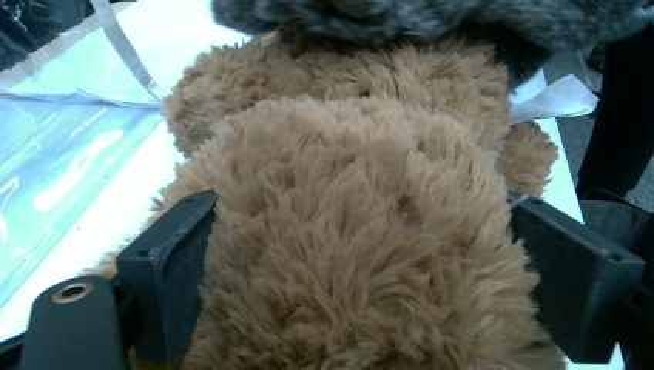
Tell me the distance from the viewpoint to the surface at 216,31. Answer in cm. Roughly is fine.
38
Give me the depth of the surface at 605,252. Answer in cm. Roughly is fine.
6
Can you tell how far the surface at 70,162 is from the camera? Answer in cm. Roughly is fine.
26
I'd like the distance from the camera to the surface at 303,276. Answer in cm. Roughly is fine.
6
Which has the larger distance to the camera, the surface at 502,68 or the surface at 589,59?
surface at 589,59
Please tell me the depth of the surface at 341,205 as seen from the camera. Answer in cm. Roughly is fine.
7
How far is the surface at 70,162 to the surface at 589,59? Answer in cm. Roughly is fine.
162
